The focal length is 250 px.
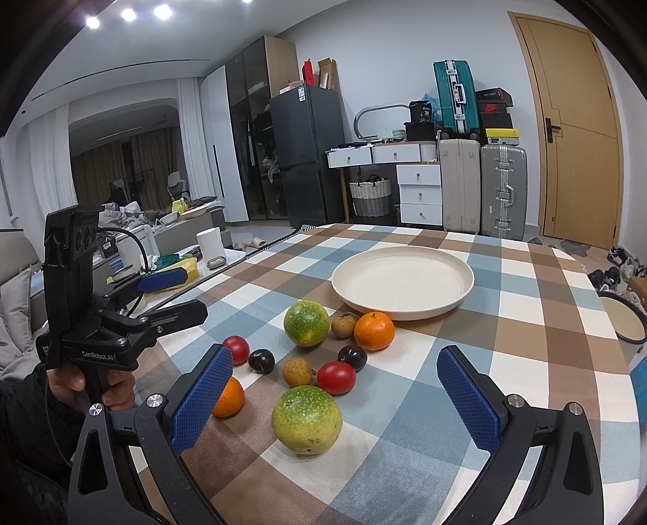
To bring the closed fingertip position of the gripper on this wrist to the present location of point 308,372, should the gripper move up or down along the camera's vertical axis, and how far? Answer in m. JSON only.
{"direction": "down", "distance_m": 0.043}

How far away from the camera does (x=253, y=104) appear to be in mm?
2209

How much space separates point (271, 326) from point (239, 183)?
10.265ft

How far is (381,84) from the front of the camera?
1.773m

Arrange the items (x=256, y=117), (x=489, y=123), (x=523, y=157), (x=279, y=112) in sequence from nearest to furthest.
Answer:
(x=523, y=157) < (x=489, y=123) < (x=279, y=112) < (x=256, y=117)

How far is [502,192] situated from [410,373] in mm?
1688

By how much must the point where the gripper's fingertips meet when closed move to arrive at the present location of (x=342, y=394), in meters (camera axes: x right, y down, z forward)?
(0.005, 0.063, 0.070)

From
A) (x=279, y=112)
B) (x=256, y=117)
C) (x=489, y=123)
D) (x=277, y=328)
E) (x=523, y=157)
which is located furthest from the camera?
(x=256, y=117)

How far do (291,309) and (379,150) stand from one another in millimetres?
1850

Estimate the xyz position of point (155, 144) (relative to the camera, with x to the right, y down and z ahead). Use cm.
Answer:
(-366.8, -276.5, 347.5)

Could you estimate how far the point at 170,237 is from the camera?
113.8 cm

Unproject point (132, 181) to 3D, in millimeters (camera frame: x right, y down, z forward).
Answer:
(-4008, -1938, 3365)

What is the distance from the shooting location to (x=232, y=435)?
0.164 meters

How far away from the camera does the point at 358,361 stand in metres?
0.212

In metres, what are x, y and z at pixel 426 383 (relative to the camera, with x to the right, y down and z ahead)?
(0.080, 0.091, 0.195)

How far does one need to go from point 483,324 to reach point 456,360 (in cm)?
19.7

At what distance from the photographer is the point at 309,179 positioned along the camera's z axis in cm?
219.9

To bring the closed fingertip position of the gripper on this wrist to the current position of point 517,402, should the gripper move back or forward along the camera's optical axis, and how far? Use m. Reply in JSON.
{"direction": "back", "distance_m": 0.070}

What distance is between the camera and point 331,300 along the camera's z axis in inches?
13.55

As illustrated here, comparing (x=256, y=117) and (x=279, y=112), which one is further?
(x=256, y=117)

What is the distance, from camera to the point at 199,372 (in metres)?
0.081

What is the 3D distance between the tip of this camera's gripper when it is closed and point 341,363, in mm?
76

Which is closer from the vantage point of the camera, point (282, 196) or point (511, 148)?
point (511, 148)

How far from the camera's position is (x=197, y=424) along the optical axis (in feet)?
0.224

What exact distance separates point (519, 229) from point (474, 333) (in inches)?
64.84

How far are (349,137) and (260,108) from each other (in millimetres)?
1083

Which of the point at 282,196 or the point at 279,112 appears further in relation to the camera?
the point at 282,196
